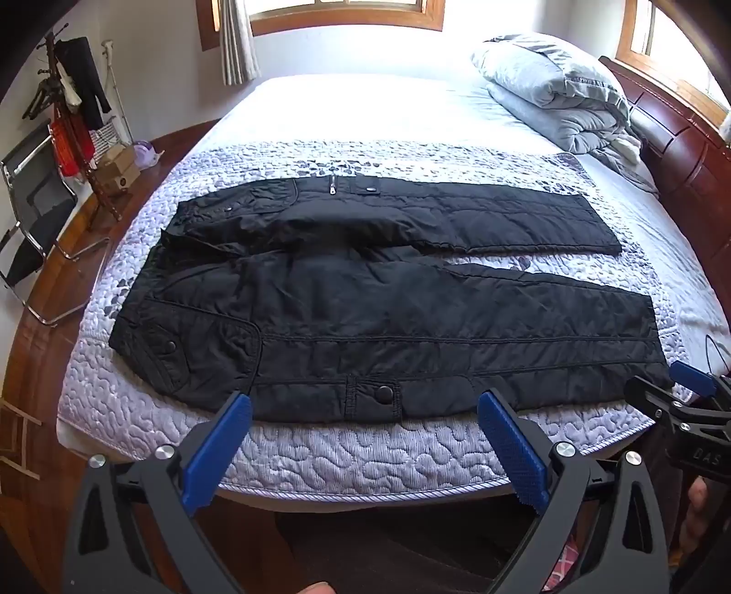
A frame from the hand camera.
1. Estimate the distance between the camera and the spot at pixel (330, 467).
255 mm
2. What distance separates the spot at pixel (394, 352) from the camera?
311 mm
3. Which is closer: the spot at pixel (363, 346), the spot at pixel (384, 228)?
The spot at pixel (363, 346)
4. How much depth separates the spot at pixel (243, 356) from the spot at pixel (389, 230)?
83 mm
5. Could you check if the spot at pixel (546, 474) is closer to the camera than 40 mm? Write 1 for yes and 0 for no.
0
